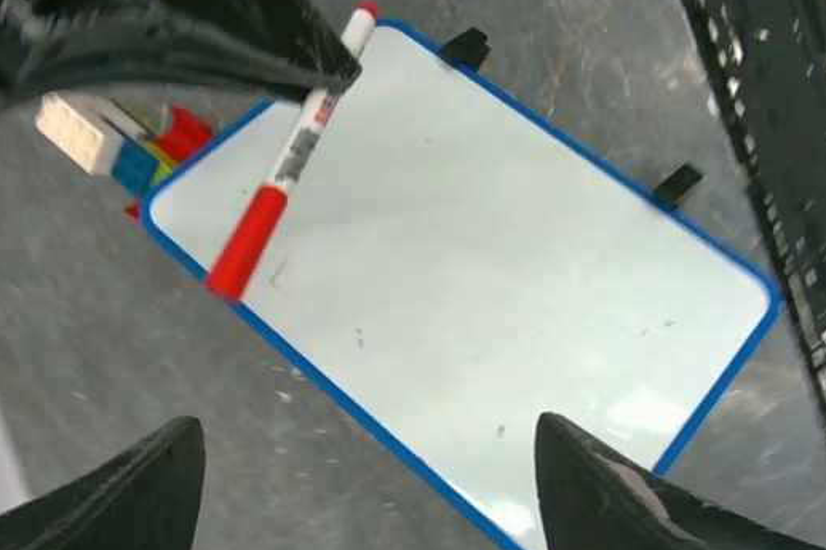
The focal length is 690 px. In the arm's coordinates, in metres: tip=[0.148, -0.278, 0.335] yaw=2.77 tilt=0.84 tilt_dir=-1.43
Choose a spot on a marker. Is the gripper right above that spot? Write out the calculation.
Marker: pixel (235, 266)
Spot straight below the gripper: (597, 303)
Offset right in the image ≈ -0.065 m
Offset up in the image ≈ 0.031 m
Image right, in the arm's axes = (cos(yaw), sin(yaw)) = (cos(2.77), sin(2.77)) = (-0.932, 0.363)
Image up, in the arm's axes = (-sin(yaw), cos(yaw)) = (-0.363, -0.932)
Move = offset right × image right + offset up × image up = -0.065 × (-0.932, 0.363) + 0.031 × (-0.363, -0.932) = (0.049, -0.052) m
Goal = tip + move = (0.148, -0.278) + (0.049, -0.052) = (0.197, -0.330) m
Distance to move = √(0.049² + (-0.052)²) = 0.071 m
Lined up (within 0.02 m)? 0.071 ≥ 0.02, so no
